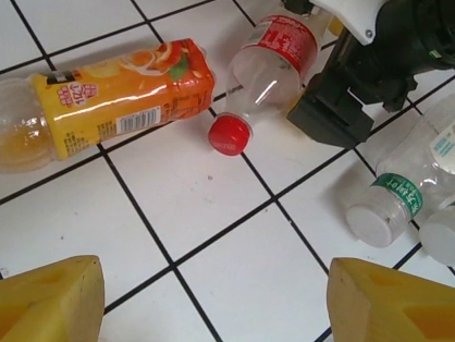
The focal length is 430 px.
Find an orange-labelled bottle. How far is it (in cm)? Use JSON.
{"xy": [81, 106], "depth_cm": 28.0}
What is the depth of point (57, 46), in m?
0.368
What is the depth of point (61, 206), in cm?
30.5
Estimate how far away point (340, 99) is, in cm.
31.7
